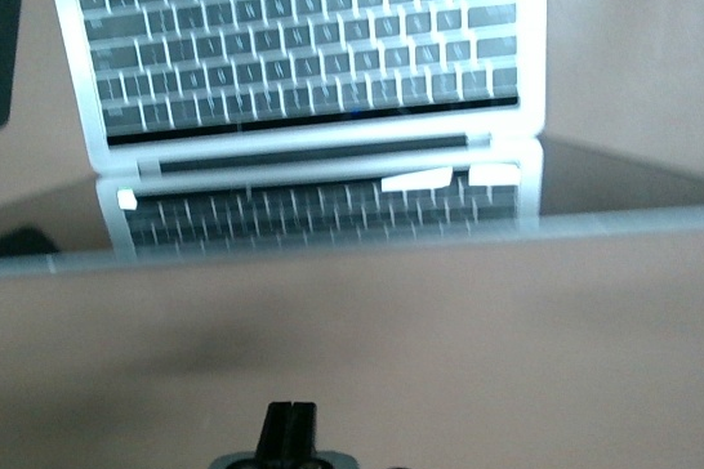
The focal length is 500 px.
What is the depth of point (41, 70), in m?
0.33
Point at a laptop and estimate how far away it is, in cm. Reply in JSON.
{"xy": [223, 45], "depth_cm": 31.4}
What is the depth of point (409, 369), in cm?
36.9
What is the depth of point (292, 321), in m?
0.36
